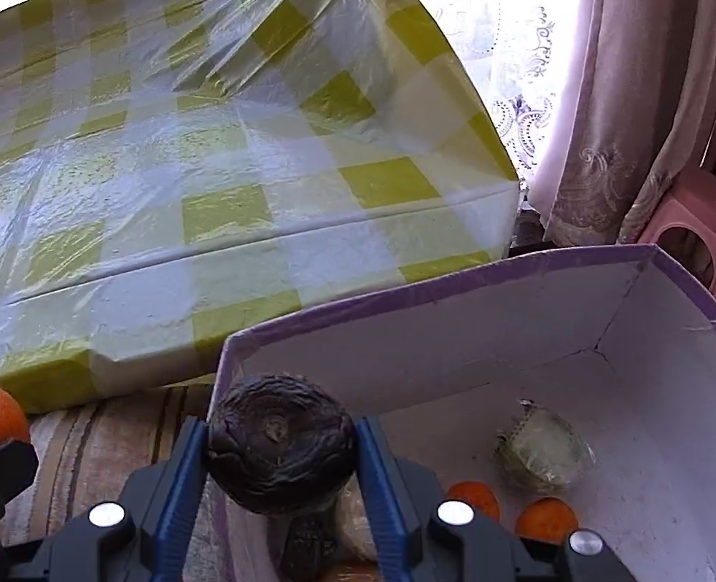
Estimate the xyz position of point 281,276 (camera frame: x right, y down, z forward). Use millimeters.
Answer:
(-41, -8, 240)

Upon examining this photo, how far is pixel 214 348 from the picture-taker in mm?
210

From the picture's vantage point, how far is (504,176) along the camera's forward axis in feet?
1.005

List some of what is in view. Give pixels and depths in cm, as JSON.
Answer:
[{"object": "wrinkled dark purple fruit", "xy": [282, 453], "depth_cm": 10.6}]

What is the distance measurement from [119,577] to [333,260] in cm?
20.4

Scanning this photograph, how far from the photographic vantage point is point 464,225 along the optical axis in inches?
10.83

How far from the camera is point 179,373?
209 mm

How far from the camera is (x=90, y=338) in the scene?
205 millimetres

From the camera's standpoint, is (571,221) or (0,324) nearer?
(0,324)

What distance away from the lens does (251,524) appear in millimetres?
191

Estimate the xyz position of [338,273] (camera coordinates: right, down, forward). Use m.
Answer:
(-0.010, -0.010, 0.241)

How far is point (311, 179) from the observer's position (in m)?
0.308

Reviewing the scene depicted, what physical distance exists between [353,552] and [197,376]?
127mm

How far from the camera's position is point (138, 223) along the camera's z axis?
0.273 meters

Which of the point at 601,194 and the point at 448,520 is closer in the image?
the point at 448,520

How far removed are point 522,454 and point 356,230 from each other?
0.166 metres

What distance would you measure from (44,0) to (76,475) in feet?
2.289

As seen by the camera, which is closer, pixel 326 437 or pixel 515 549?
pixel 515 549
